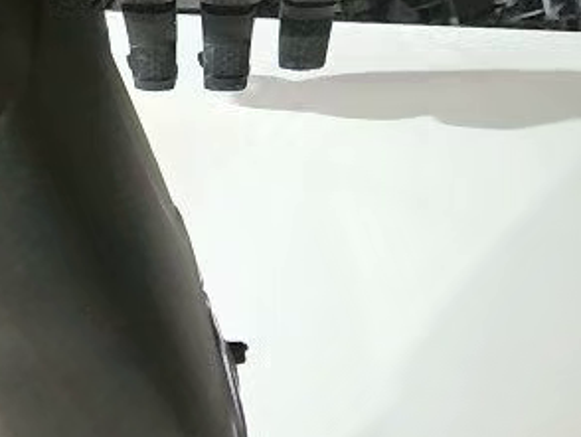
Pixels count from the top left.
Prompt: Which has more distance from the camera: the spot at pixel (151, 72) or the spot at pixel (125, 256)? Reply in plain English.
Response: Seen from the camera, of the spot at pixel (125, 256) and the spot at pixel (151, 72) the further one is the spot at pixel (151, 72).

Prompt: What depth would a depth sensor at the camera report for the spot at pixel (123, 412), in inches? Reply in plain English.
Response: The spot at pixel (123, 412) lies at roughly 2.8 inches from the camera.

Prompt: Please tell me the depth of the spot at pixel (202, 418) as seen from the camera. Report lengths in inches. Reply in plain English.
Response: From the viewpoint of this photo, the spot at pixel (202, 418) is 3.2 inches away.

Prompt: Give me the range from the camera to the spot at pixel (157, 382). Report lengths in inches. Reply in plain English.
Response: The distance from the camera to the spot at pixel (157, 382) comes out to 2.9 inches.

Prompt: Which one's further back, the spot at pixel (91, 252) or the spot at pixel (214, 6)? Reply in plain English.
Response: Measured from the camera, the farther of the spot at pixel (91, 252) and the spot at pixel (214, 6) is the spot at pixel (214, 6).

Prompt: How long would a straight line from the spot at pixel (125, 256) to the spot at pixel (151, 72) be, in inches? Reply in plain English.
Response: The vector from the spot at pixel (125, 256) to the spot at pixel (151, 72) has a length of 4.7 inches.

Prompt: Tell me the distance between the spot at pixel (123, 412) and the spot at pixel (202, 418). Report lengths in inches. Reply in plain English.
Response: The distance from the spot at pixel (123, 412) to the spot at pixel (202, 418) is 0.5 inches.

